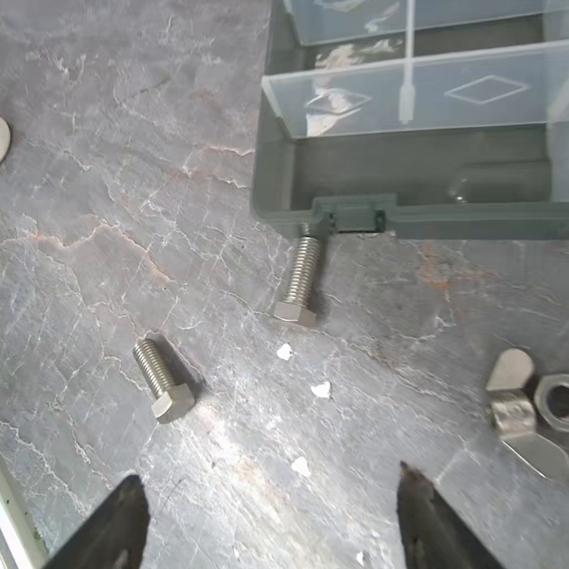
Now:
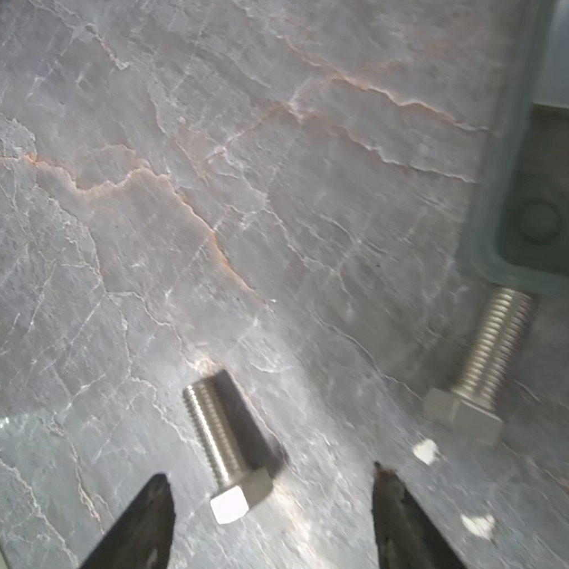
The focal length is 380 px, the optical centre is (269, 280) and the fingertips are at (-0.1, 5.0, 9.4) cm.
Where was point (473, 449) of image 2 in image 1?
[311, 342]
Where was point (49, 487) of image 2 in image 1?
[55, 449]
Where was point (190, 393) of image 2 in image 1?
[137, 350]
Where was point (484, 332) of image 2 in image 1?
[297, 264]
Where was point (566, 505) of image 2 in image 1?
[367, 362]
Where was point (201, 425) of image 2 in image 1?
[145, 368]
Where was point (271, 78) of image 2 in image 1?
[171, 156]
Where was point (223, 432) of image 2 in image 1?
[158, 367]
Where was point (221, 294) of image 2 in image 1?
[155, 288]
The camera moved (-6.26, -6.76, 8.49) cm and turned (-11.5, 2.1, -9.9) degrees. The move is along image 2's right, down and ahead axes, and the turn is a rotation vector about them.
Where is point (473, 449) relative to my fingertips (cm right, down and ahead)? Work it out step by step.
Match in image 1: (311, 342)
Lens distortion: small
Corrected for the turn = (311, 342) rotated by (11.5, -2.1, 9.9) degrees = (292, 270)
Disparity in x = 292 − 473 = -181 px
Pixels from centre = 292 − 269 = 23 px
Depth = (focal length × move right − pixels from centre × move ahead) ÷ disparity = (380 × (-6.26) − 23 × 8.49) ÷ (-181) = (-2378.8 − 195.27) ÷ (-181) = -2574.07 ÷ (-181) = 14.2 cm
Right of the camera ≈ 7.6 cm
Down from the camera ≈ 6.0 cm
From the fingertips = (right, down, depth) − fingertips = (7.6, 6.0, 14.2) − (-0.1, 5.0, 9.4) = (7.7, 1.0, 4.8) cm
Between the fingers? no
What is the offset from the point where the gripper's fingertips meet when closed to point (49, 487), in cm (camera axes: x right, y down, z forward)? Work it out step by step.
Match in image 1: (55, 449)
Lens distortion: small
Corrected for the turn = (55, 449) rotated by (11.5, -2.1, 9.9) degrees = (30, 329)
Disparity in y = 329 − 487 = -158 px
Pixels from centre = 329 − 280 = 49 px
Depth = (focal length × move down − pixels from centre × move ahead) ÷ disparity = (380 × (-6.76) − 49 × 8.49) ÷ (-158) = (-2568.8 − 416.01) ÷ (-158) = -2984.81 ÷ (-158) = 18.9 cm
Right of the camera ≈ -11.0 cm
Down from the camera ≈ 9.7 cm
From the fingertips = (right, down, depth) − fingertips = (-11.0, 9.7, 18.9) − (-0.1, 5.0, 9.4) = (-10.9, 4.7, 9.5) cm
Between the fingers? no
